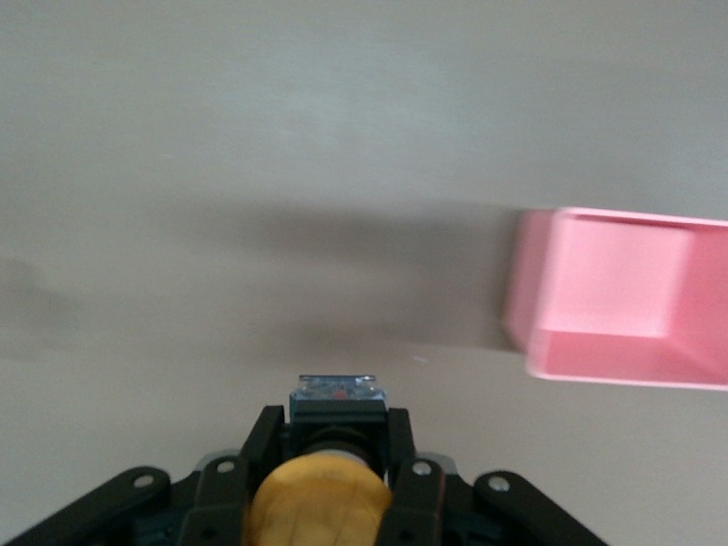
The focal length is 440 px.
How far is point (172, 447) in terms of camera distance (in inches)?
13.81

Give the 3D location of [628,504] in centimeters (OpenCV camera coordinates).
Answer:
(22.9, 20.2, 38.2)

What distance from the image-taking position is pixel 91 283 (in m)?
0.317

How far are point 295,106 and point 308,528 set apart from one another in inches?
10.28

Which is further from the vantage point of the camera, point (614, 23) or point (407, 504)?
point (614, 23)

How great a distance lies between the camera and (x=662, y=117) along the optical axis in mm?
307

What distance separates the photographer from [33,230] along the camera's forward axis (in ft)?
1.007

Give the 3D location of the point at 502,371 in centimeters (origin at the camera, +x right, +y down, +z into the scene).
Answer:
(10.7, 7.6, 34.8)

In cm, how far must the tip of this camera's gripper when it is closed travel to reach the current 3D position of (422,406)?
20.1

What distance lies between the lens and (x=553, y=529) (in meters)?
0.093

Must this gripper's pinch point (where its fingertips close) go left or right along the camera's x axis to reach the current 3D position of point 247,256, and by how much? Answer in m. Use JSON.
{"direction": "left", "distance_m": 0.075}

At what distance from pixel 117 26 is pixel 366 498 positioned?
12.52 inches

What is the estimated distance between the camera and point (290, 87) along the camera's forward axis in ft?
0.960

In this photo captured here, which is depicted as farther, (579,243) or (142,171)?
(579,243)

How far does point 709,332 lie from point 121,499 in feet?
1.171

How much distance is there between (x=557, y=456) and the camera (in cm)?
36.8

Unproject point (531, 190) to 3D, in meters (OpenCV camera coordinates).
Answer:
(0.119, -0.061, 0.316)

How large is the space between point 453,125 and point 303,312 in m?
0.171

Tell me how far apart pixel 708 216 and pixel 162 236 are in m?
0.401

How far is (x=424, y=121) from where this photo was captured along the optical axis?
0.989 ft

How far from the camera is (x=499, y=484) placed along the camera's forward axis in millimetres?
107

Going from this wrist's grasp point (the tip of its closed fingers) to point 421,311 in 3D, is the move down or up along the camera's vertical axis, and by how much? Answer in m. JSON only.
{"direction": "up", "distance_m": 0.032}

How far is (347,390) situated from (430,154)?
199mm

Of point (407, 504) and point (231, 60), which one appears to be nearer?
point (407, 504)

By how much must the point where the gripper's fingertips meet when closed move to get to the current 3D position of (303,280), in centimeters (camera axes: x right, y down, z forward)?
(-3.6, -5.6, 16.0)
